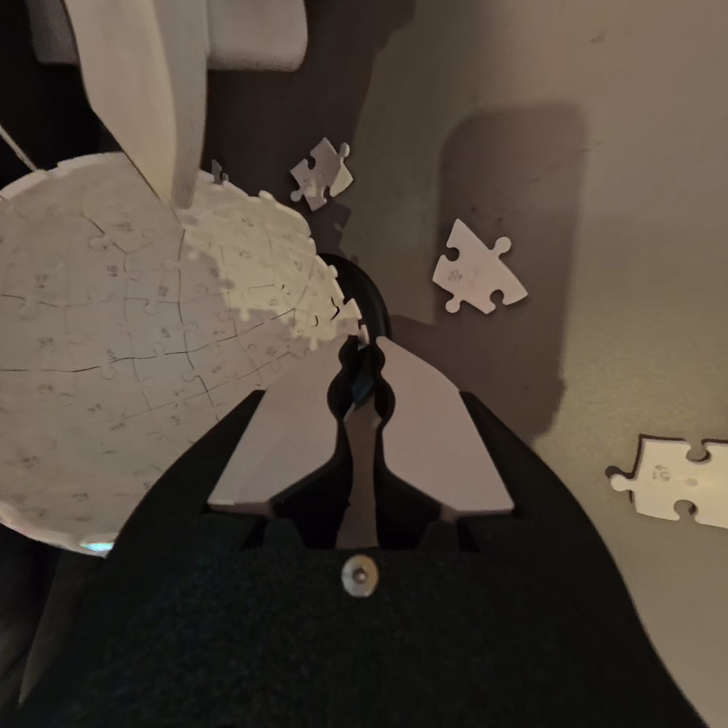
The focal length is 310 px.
The stand near (370, 291) is at a depth of fifteen centimetres.
The 3D distance between the ball near (118, 334) and the spot at (717, 245) comes to twenty centimetres.
The z-distance from the camera to the spot at (92, 526) is eight centimetres.
